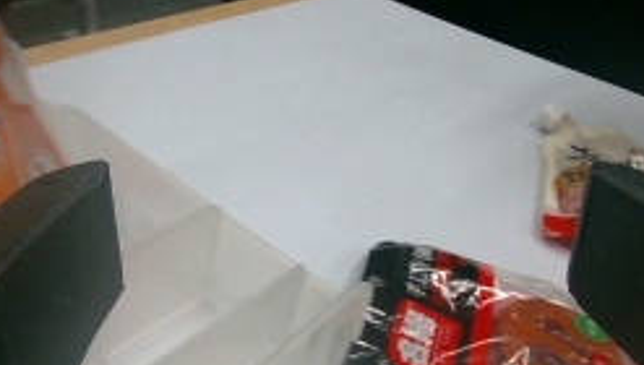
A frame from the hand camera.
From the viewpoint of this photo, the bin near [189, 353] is 19 cm away.
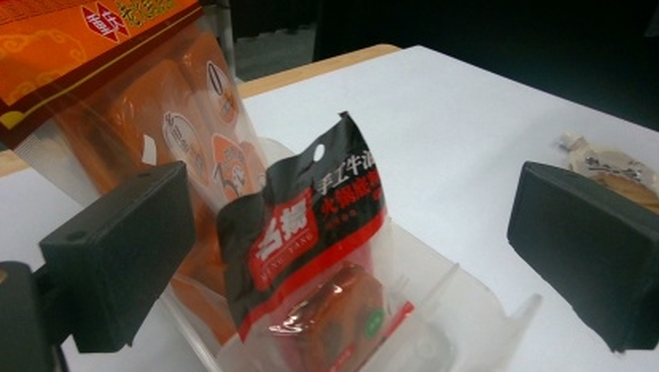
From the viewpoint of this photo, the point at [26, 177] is 31 cm away.
